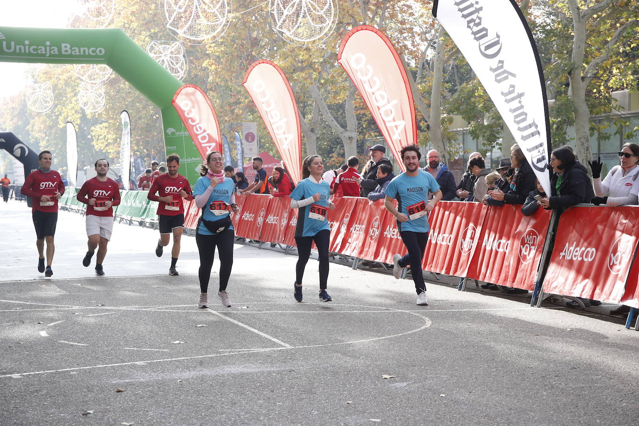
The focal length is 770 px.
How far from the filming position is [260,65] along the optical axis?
1815cm

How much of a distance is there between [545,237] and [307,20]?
38.2 feet

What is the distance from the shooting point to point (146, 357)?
6.48m

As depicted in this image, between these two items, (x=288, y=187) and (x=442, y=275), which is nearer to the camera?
(x=442, y=275)

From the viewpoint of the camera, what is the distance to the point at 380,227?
43.0ft

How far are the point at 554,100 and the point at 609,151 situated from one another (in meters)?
12.9

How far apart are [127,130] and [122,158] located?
1.62m

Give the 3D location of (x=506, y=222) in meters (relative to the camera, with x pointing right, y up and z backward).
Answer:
(2.45, -0.12, -10.16)

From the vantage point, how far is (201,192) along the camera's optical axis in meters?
9.26

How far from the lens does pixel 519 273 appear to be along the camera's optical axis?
9706 millimetres

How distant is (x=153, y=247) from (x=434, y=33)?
1835 cm

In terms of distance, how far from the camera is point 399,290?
35.2ft

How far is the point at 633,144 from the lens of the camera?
948 cm

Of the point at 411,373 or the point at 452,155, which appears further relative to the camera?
the point at 452,155

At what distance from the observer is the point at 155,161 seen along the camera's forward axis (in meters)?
29.1

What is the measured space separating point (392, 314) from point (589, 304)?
246 centimetres

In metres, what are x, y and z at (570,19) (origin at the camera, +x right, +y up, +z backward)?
(10.86, 8.39, -33.48)

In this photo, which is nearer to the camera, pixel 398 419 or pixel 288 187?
pixel 398 419

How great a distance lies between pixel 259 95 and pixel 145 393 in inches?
525

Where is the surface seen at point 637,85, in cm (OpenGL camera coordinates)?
(1455, 583, -3539)

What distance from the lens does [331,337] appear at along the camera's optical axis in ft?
24.1

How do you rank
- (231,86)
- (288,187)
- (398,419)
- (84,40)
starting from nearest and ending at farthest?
(398,419)
(288,187)
(84,40)
(231,86)

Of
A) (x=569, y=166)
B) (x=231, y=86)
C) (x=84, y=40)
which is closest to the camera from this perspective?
(x=569, y=166)
